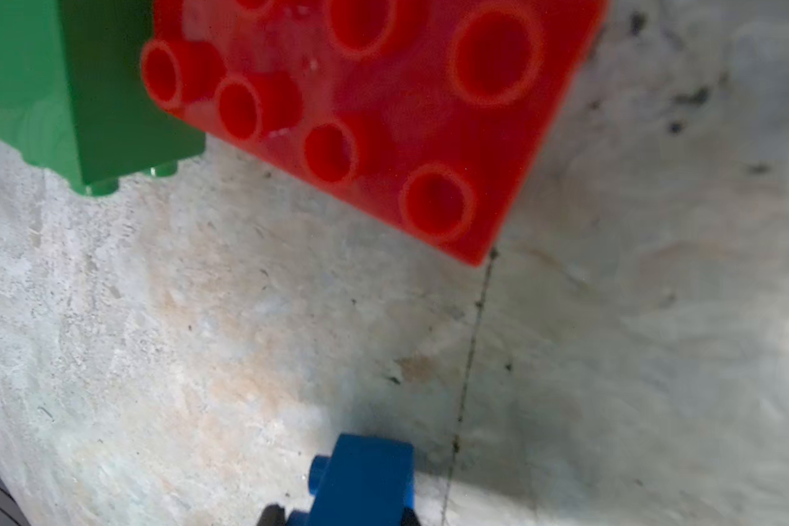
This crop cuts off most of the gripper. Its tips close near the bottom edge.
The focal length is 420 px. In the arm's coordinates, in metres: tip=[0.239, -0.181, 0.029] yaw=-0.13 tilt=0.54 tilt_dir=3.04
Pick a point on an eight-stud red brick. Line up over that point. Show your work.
Eight-stud red brick: pixel (364, 76)
Going straight down, the gripper lands at: (334, 518)
Offset right in the image ≈ 0.005 m
Offset up in the image ≈ 0.086 m
Image right, in the arm's axes = (cos(yaw), sin(yaw)) = (cos(-0.13), sin(-0.13)) = (0.992, -0.130)
Image up, in the arm's axes = (-sin(yaw), cos(yaw)) = (0.130, 0.992)
Move = offset right × image right + offset up × image up = 0.005 × (0.992, -0.130) + 0.086 × (0.130, 0.992) = (0.016, 0.085) m
Target = tip + move = (0.239, -0.181) + (0.016, 0.085) = (0.255, -0.096) m
Distance to move = √(0.016² + 0.085²) = 0.086 m
Already lined up (within 0.02 m)? 0.086 ≥ 0.02, so no
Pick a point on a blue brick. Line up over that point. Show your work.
Blue brick: pixel (357, 502)
Going straight down, the gripper lands at: (334, 518)
Offset right in the image ≈ 0.006 m
Offset up in the image ≈ 0.010 m
Image right, in the arm's axes = (cos(yaw), sin(yaw)) = (cos(-0.13), sin(-0.13)) = (0.992, -0.130)
Image up, in the arm's axes = (-sin(yaw), cos(yaw)) = (0.130, 0.992)
Move = offset right × image right + offset up × image up = 0.006 × (0.992, -0.130) + 0.010 × (0.130, 0.992) = (0.007, 0.009) m
Target = tip + move = (0.239, -0.181) + (0.007, 0.009) = (0.246, -0.172) m
Distance to move = √(0.007² + 0.009²) = 0.011 m
Already lined up (within 0.02 m)? 0.011 < 0.02, so yes
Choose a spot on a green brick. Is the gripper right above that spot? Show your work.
Green brick: pixel (56, 43)
Going straight down, the gripper lands at: (334, 518)
Offset right in the image ≈ -0.042 m
Offset up in the image ≈ 0.089 m
Image right, in the arm's axes = (cos(yaw), sin(yaw)) = (cos(-0.13), sin(-0.13)) = (0.992, -0.130)
Image up, in the arm's axes = (-sin(yaw), cos(yaw)) = (0.130, 0.992)
Move = offset right × image right + offset up × image up = -0.042 × (0.992, -0.130) + 0.089 × (0.130, 0.992) = (-0.030, 0.094) m
Target = tip + move = (0.239, -0.181) + (-0.030, 0.094) = (0.209, -0.087) m
Distance to move = √((-0.030)² + 0.094²) = 0.099 m
Lined up (within 0.02 m)? 0.099 ≥ 0.02, so no
